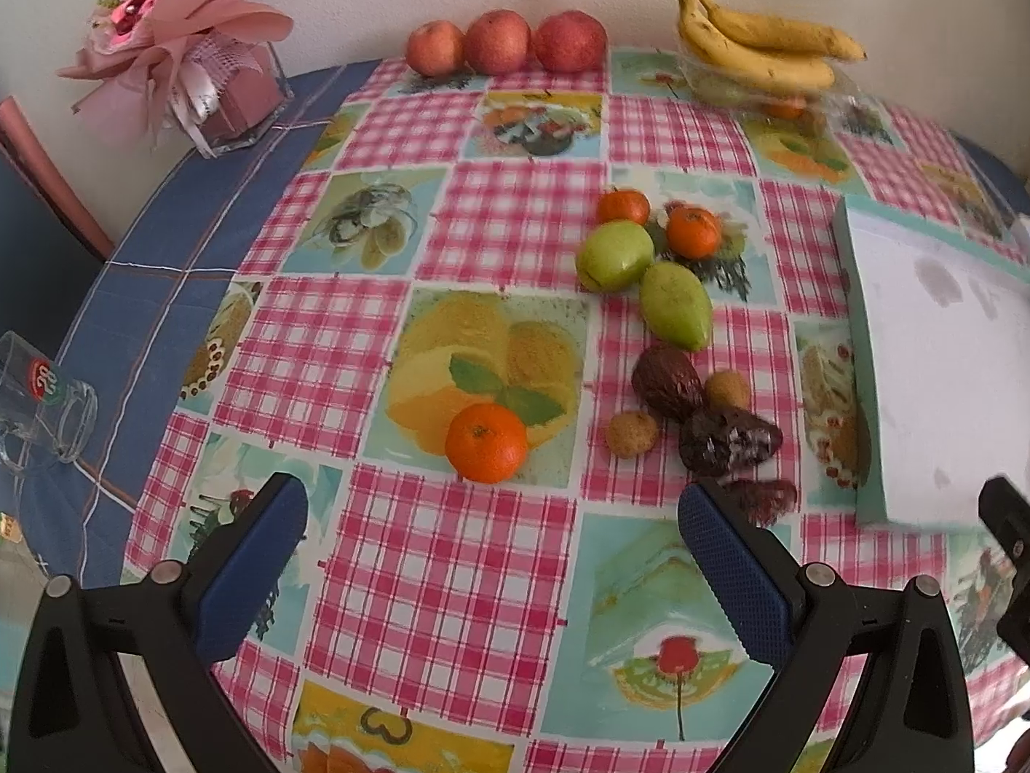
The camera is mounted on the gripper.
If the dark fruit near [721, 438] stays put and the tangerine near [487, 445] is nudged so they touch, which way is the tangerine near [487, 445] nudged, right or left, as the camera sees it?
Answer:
right
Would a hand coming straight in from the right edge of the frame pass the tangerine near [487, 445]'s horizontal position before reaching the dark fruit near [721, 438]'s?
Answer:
no
